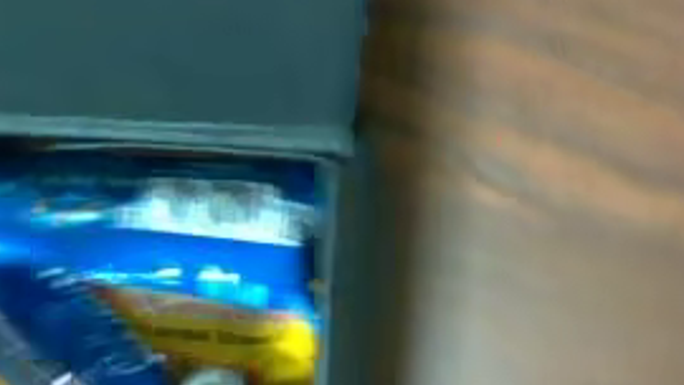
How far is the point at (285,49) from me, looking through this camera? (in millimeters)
206
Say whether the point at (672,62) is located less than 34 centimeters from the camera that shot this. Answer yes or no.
Yes
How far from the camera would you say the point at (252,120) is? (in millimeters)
200
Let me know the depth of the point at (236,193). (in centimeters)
22.5
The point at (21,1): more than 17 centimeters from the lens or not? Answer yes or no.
Yes
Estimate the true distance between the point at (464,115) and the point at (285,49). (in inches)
3.5
